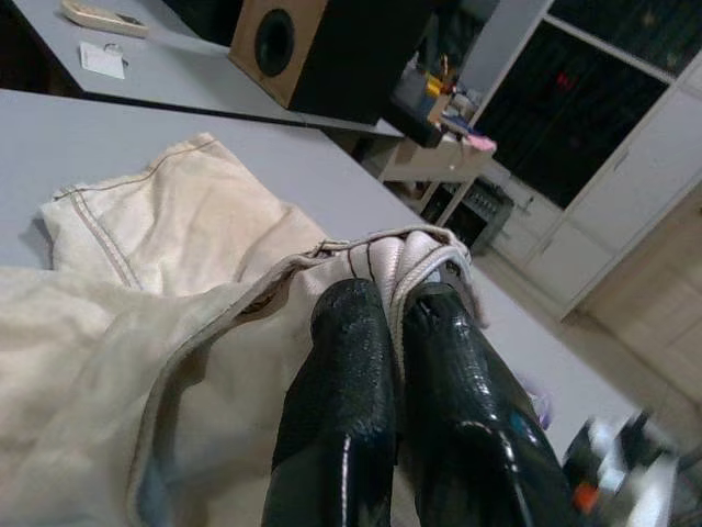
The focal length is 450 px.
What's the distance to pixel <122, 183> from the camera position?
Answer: 42.5 centimeters.
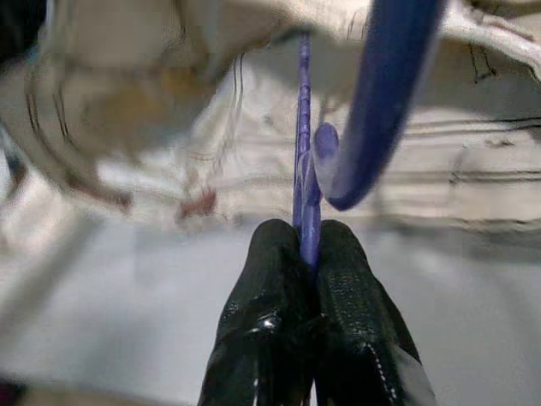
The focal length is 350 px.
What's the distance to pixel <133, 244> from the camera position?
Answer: 26.8 centimeters.
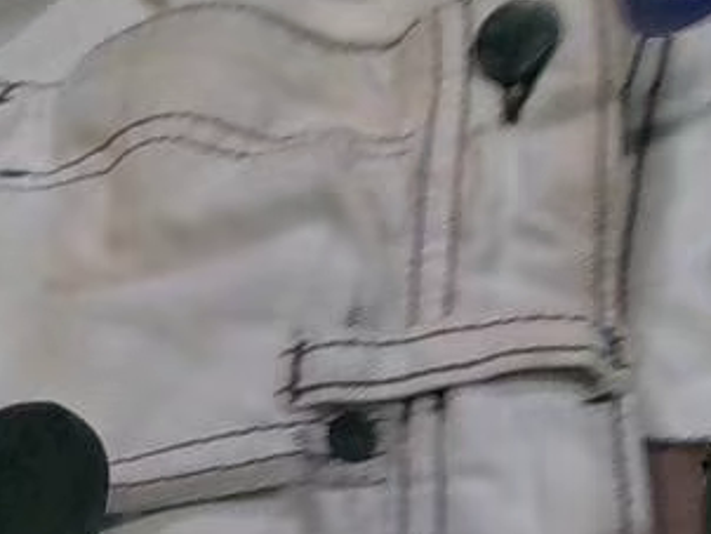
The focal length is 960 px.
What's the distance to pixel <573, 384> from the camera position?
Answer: 13.7 centimeters.
